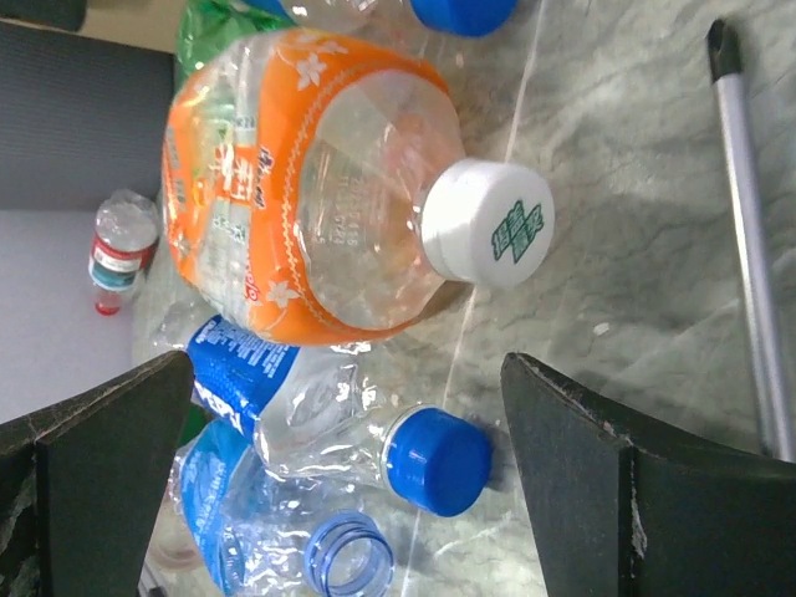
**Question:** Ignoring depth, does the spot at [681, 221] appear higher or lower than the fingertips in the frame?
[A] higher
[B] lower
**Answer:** [A]

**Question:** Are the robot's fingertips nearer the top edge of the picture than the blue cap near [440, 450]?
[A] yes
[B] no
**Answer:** [A]

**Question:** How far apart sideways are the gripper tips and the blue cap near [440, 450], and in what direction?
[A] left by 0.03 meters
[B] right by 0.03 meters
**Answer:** [B]

